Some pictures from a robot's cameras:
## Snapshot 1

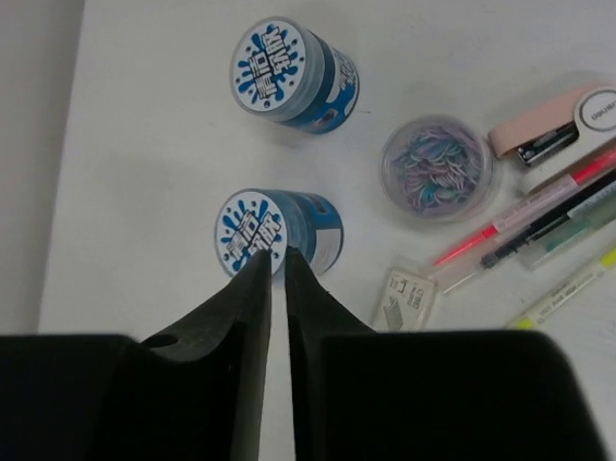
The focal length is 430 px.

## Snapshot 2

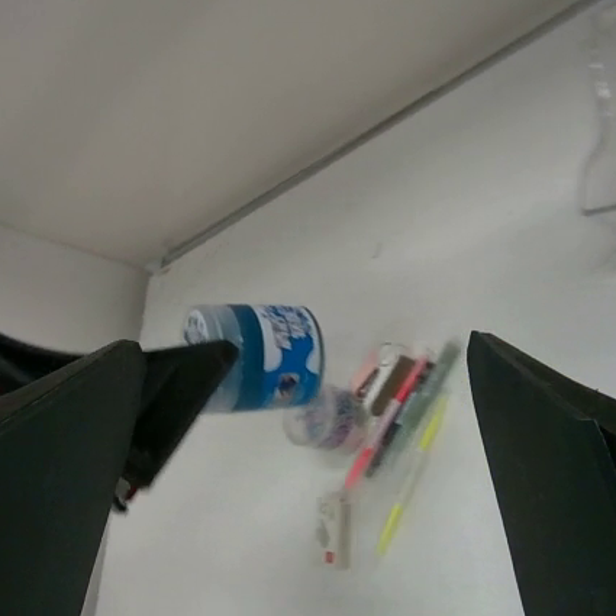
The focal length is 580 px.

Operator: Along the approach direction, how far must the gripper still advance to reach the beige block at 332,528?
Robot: 0.064 metres
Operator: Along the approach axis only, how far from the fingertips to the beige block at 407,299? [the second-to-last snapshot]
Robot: 0.047 metres
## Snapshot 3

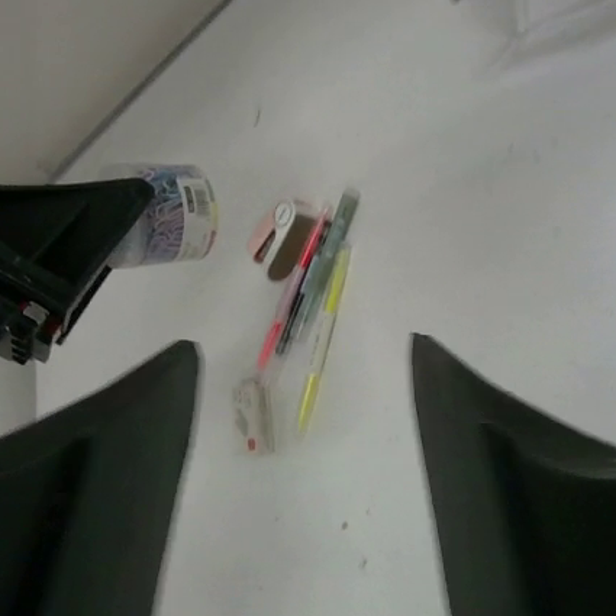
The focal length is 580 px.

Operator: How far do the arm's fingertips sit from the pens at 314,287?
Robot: 0.280 metres
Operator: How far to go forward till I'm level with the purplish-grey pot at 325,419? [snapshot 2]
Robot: 0.136 metres
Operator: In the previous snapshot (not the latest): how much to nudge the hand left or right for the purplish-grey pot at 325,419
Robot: 0.006 metres to the right
